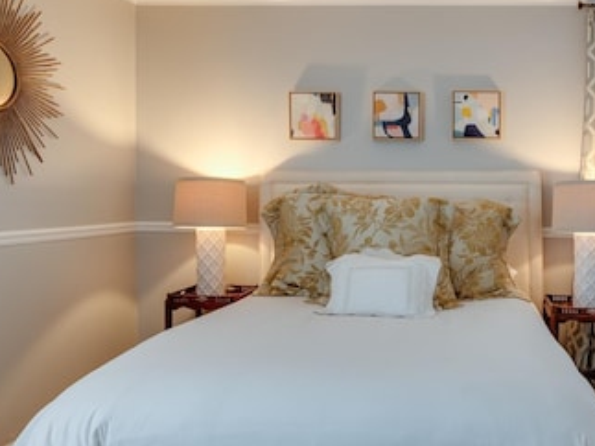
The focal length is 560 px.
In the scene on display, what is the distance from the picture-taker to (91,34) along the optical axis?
3.53 metres

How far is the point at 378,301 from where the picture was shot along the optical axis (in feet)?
8.65

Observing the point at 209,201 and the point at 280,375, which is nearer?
the point at 280,375

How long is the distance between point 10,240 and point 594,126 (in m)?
3.39

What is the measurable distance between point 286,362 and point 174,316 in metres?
2.25

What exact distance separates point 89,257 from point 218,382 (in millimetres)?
2078

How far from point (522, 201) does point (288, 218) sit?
1.48m

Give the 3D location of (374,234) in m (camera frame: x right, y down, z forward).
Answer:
(0.44, 0.06, 3.03)

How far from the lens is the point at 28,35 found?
3.04 meters

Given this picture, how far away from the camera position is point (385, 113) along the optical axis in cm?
361

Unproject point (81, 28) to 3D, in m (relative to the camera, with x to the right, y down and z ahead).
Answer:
(-1.26, -1.16, 3.44)

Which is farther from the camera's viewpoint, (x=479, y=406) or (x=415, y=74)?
(x=415, y=74)

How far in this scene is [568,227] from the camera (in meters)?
3.01

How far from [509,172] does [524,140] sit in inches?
9.6

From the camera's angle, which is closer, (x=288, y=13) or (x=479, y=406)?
(x=479, y=406)

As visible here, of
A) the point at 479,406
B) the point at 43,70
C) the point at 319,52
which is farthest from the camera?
the point at 319,52

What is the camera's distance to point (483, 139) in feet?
11.6

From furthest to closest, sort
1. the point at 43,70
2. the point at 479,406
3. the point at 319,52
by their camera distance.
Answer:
the point at 319,52
the point at 43,70
the point at 479,406

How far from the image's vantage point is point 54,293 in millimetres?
3288

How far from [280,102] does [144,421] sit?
8.30ft

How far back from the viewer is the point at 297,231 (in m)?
3.21

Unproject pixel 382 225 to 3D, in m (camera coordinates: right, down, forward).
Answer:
(0.48, 0.01, 3.05)

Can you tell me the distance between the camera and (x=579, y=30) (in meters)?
3.38
